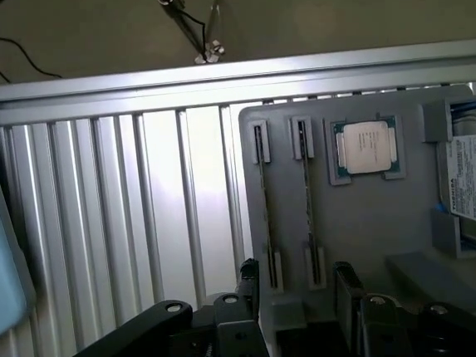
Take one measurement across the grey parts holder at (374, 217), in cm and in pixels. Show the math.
Physical size ≈ 16.7 cm
Edges: (250, 222), (438, 202)
Size in the image = √((438 - 250)² + (222 - 202)²) = 189 px
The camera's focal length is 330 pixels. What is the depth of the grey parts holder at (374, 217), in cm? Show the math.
Distance from the camera = focal length × physical size / size in the image = 330 × 16.7 / 189 = 29.2 cm
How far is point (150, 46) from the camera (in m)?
1.15
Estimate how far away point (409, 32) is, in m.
1.13
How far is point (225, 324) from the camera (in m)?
0.09
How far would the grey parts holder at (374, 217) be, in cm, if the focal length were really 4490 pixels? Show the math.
Distance from the camera = focal length × physical size / size in the image = 4490 × 16.7 / 189 = 396.7 cm
